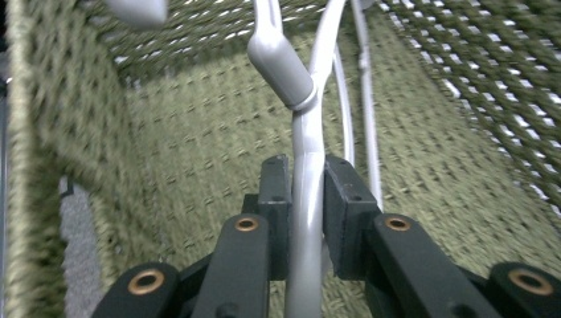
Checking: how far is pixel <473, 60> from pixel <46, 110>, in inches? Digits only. 9.9
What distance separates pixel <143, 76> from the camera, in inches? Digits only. 9.4
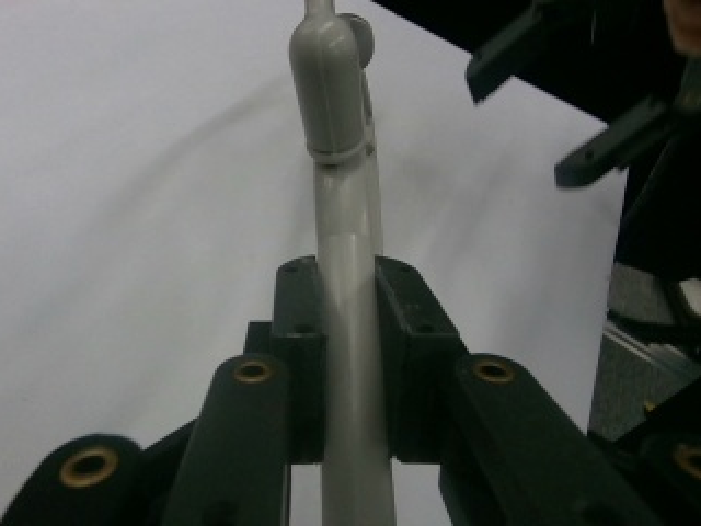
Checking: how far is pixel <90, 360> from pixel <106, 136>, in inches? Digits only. 5.5
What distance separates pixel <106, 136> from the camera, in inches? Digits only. 10.4
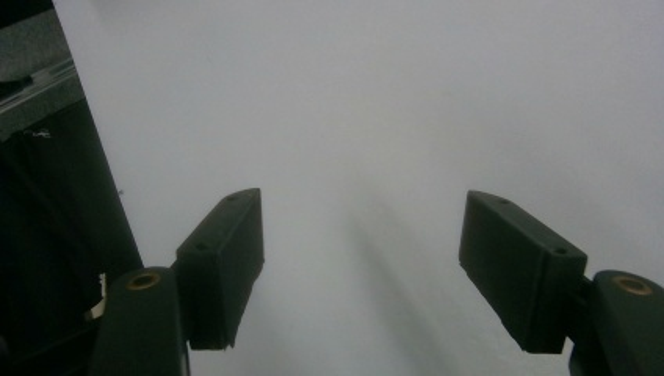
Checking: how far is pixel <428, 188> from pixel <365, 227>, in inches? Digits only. 1.5
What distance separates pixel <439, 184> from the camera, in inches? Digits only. 7.0
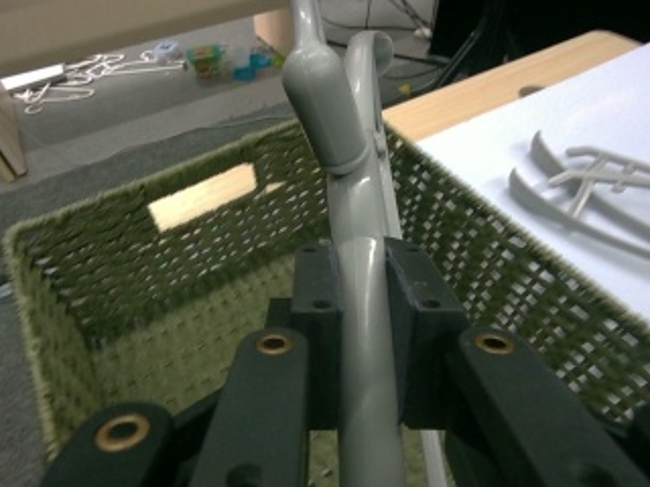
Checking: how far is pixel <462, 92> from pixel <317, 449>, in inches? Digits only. 20.1
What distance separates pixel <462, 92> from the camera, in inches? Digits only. 23.9
